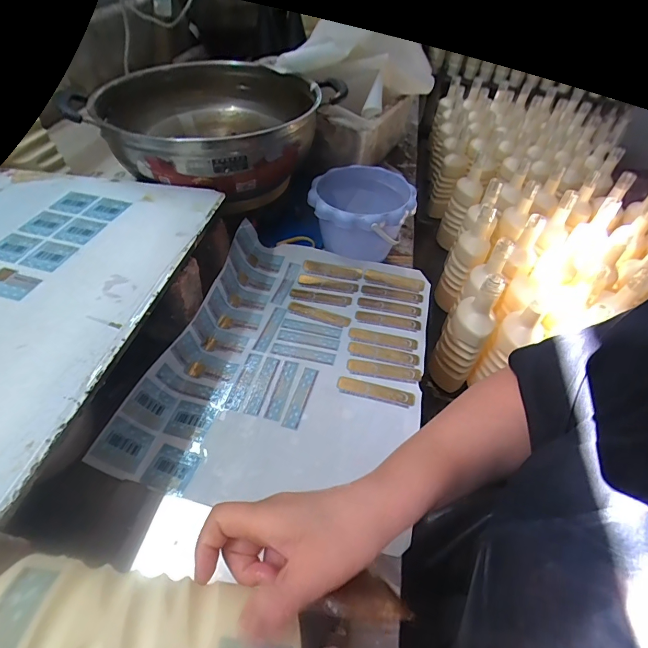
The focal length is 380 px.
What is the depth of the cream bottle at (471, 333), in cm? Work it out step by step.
Edge pixels: (497, 274), (436, 386)
Physical size ≈ 23.6 cm
Size in pixels = sqrt((497 - 436)^2 + (386 - 274)^2) = 128 px
Depth = focal length * physical size / size in pixels = 380 * 23.6 / 128 = 70.1 cm
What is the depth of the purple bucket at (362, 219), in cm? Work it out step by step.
Edge pixels: (307, 202), (417, 202)
Physical size ≈ 17.5 cm
Size in pixels = 417 - 307 = 110 px
Depth = focal length * physical size / size in pixels = 380 * 17.5 / 110 = 60.5 cm
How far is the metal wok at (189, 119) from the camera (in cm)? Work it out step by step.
Edge pixels: (58, 96), (313, 141)
Physical size ≈ 40.0 cm
Size in pixels = sqrt((313 - 58)^2 + (141 - 96)^2) = 259 px
Depth = focal length * physical size / size in pixels = 380 * 40.0 / 259 = 58.7 cm
